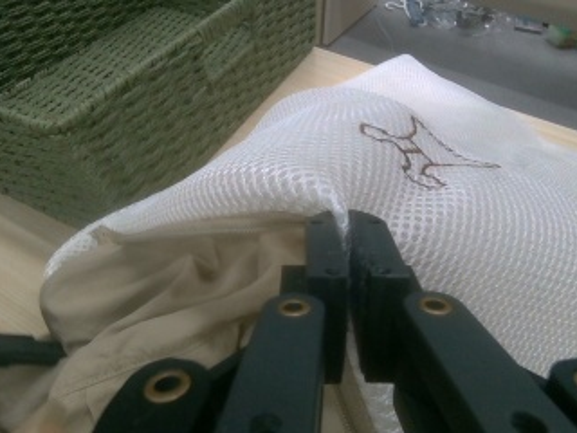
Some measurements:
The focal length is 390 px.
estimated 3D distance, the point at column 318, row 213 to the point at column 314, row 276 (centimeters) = 3.9
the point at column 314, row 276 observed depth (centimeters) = 7.8
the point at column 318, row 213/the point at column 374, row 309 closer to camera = point at column 374, row 309
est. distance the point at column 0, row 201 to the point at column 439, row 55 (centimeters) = 196.1
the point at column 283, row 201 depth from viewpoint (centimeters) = 12.2
